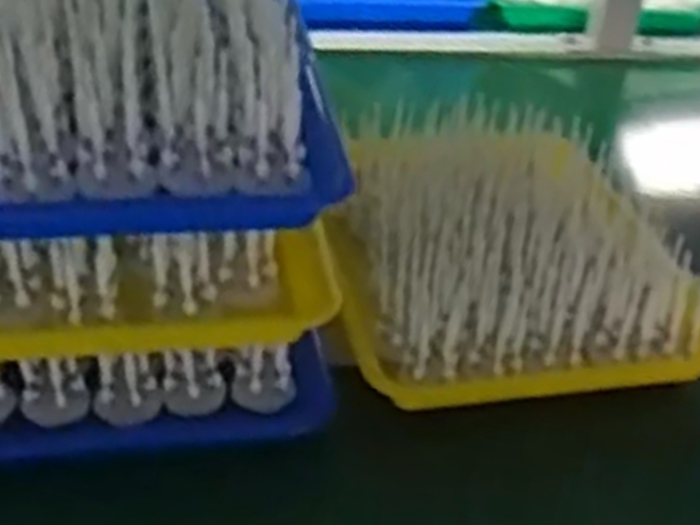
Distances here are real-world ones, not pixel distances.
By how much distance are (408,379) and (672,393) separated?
0.623ft

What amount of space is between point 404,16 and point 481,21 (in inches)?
3.15

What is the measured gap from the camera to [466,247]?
2.423 ft

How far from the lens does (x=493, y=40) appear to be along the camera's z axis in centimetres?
123.5

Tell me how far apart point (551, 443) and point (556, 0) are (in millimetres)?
611

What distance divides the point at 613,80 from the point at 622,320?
53.2 centimetres

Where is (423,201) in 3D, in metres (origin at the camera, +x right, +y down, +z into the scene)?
(0.052, -0.040, 0.782)

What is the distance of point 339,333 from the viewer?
0.718 metres

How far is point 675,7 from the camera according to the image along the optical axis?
47.32 inches

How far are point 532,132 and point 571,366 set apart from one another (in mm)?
233

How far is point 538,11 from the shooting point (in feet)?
3.921

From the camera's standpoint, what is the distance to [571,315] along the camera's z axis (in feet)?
2.348

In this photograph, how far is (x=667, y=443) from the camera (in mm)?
755

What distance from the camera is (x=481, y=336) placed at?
2.283 feet

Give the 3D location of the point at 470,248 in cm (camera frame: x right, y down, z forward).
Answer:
(7.9, -0.7, 73.6)

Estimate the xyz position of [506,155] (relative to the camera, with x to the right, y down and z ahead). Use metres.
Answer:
(0.117, -0.077, 0.850)

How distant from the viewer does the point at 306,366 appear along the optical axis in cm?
68.8

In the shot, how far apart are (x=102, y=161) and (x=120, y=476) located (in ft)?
0.869
